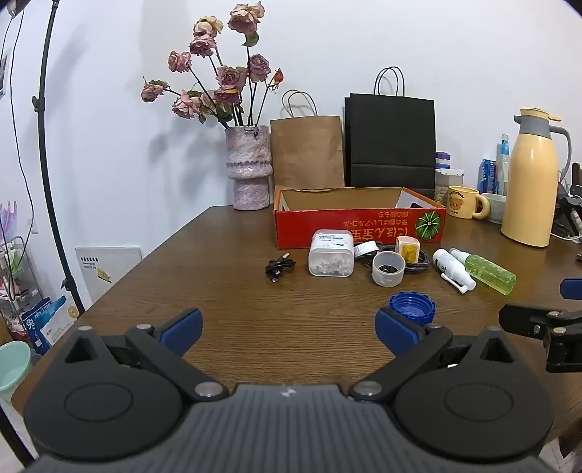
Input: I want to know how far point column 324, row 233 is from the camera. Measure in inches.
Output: Somewhere near 17.3 in.
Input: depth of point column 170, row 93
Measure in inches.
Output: It's roughly 30.7 in from the lens.
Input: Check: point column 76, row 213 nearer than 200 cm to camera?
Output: yep
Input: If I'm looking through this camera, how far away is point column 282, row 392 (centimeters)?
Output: About 5.7 cm from the camera.
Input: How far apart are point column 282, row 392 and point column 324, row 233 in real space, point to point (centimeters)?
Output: I'd say 38.9 cm.
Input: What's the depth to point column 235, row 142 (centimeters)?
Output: 71.0 cm.
